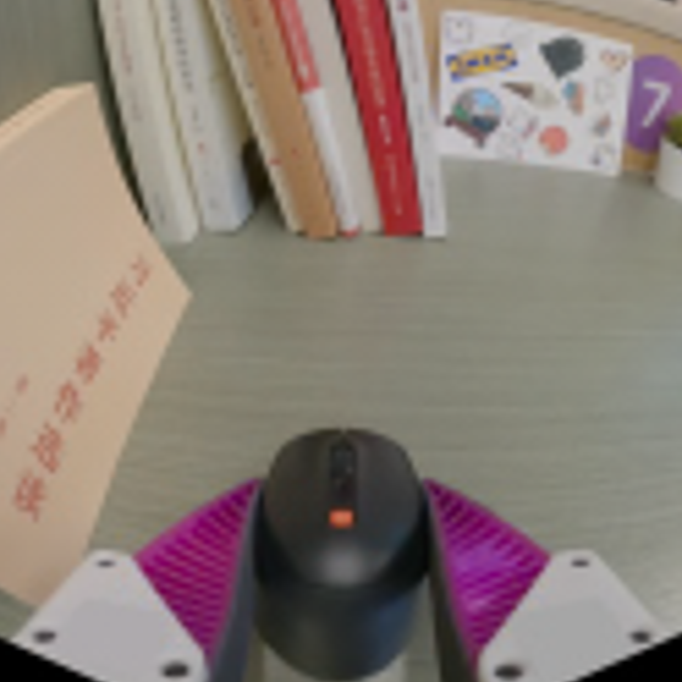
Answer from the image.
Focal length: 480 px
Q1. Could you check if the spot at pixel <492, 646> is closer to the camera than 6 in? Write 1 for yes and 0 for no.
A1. 1

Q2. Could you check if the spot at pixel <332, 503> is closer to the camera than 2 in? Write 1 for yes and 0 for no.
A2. 0

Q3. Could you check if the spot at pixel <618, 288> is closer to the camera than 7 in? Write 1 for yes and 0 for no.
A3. 0

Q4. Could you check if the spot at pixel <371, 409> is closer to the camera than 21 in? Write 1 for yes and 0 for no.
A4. 1

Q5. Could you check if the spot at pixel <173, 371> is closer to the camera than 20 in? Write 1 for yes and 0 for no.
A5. 1

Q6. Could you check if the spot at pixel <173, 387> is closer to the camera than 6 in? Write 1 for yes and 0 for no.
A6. 0

